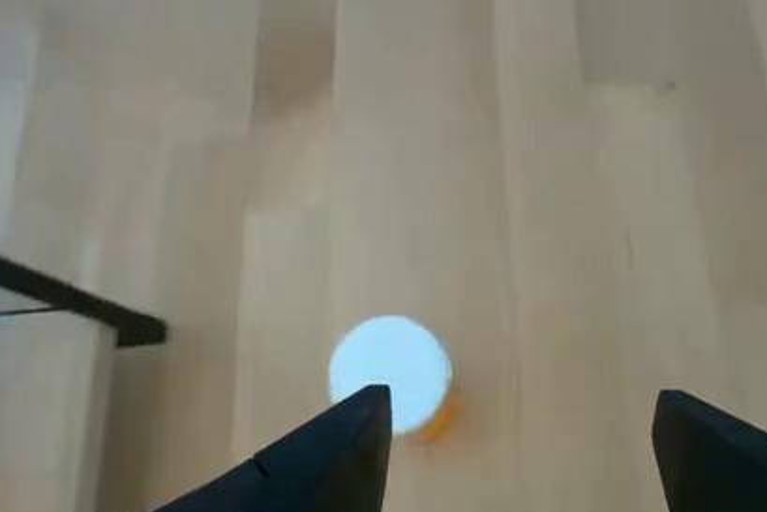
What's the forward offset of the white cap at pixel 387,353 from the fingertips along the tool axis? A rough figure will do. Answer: 11 cm
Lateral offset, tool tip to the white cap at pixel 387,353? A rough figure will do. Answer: left: 4 cm
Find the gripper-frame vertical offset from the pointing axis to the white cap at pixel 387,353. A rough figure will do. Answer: down: 4 cm
